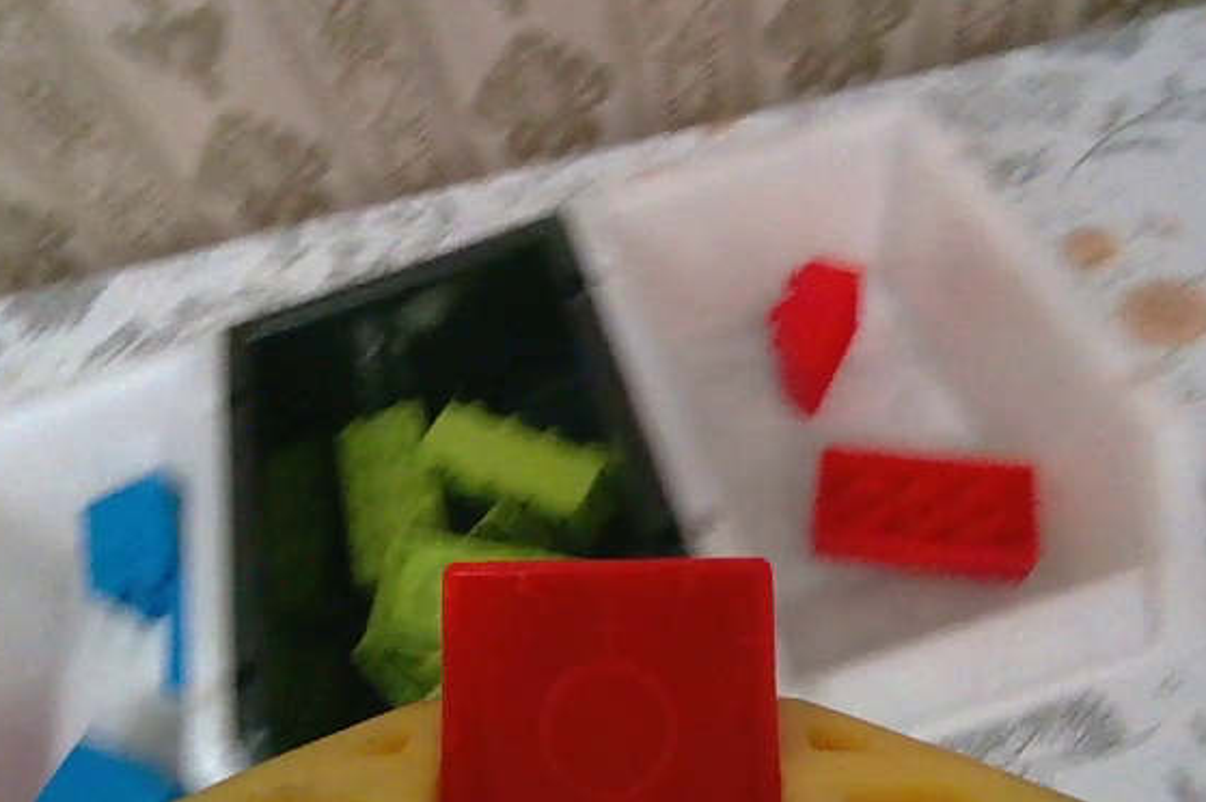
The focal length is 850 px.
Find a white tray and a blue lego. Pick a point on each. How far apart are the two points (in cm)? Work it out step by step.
White tray: pixel (976, 354), depth ≈ 27.1 cm
Blue lego: pixel (100, 790), depth ≈ 24.7 cm
Difference in the image plane ≈ 29.9 cm
Depth difference = 27.1 − 24.7 = 2.4 cm
Total distance = √(difference in the image plane² + depth difference²) = √(29.9² + 2.4²) = 30.0 cm
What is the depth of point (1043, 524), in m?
0.250
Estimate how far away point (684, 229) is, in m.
0.282
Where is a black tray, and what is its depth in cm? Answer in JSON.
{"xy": [516, 348], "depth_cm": 30.6}
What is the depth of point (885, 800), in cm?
7.0
